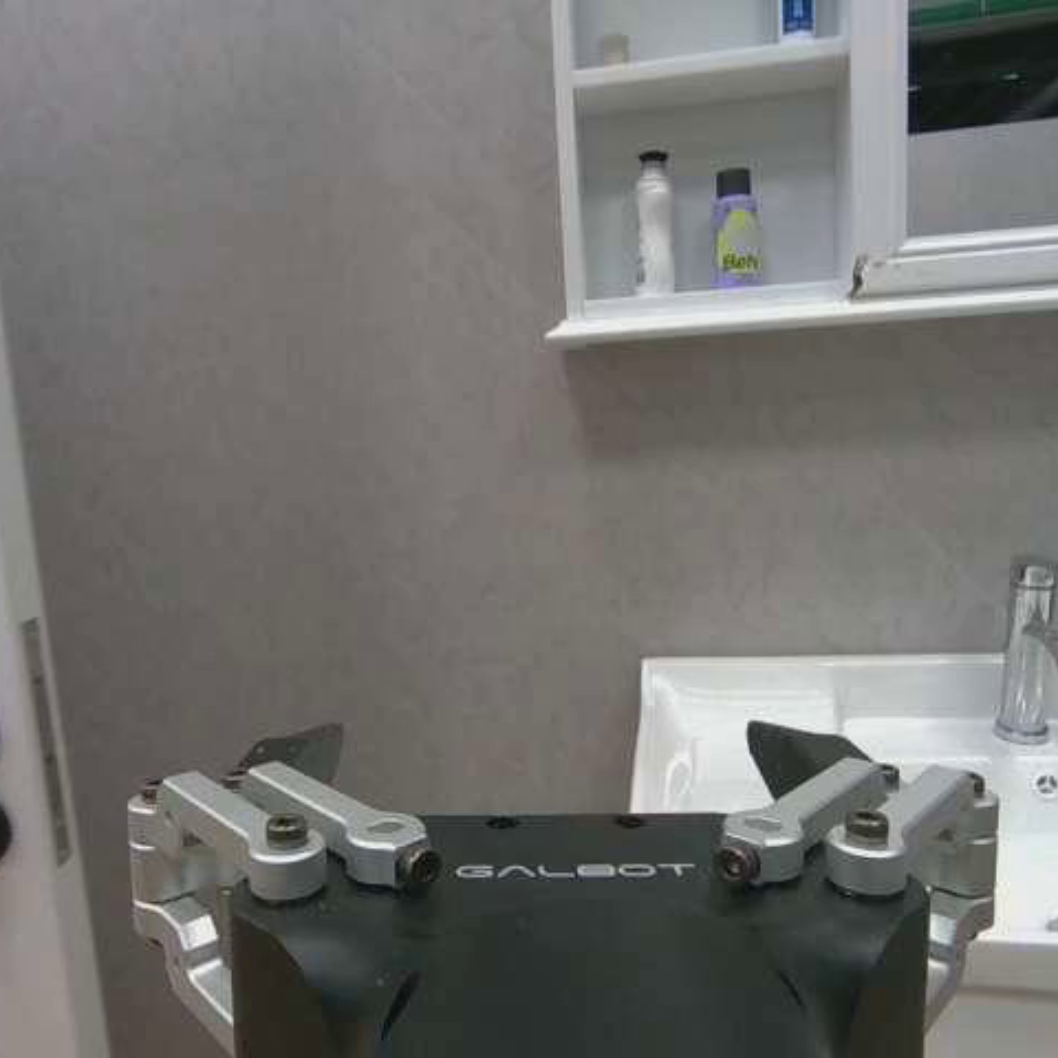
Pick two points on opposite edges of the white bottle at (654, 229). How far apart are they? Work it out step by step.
Physical size: about 14.6 cm
Endpoints: (654, 150), (654, 294)
Size in pixels = 294 - 150 = 144 px
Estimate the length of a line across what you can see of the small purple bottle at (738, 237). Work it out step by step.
Physical size: about 11.8 cm
Endpoints: (738, 168), (738, 287)
Size in pixels = 287 - 168 = 119 px
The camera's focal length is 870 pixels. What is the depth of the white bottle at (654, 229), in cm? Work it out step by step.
Depth = focal length * physical size / size in pixels = 870 * 14.6 / 144 = 88.2 cm
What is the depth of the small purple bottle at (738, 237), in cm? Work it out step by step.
Depth = focal length * physical size / size in pixels = 870 * 11.8 / 119 = 86.3 cm
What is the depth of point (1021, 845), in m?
0.857
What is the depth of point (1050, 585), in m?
0.863
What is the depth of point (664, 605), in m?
1.034
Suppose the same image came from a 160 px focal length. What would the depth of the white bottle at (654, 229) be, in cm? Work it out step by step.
Depth = focal length * physical size / size in pixels = 160 * 14.6 / 144 = 16.2 cm
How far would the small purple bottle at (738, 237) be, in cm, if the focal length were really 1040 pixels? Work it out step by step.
Depth = focal length * physical size / size in pixels = 1040 * 11.8 / 119 = 103.1 cm
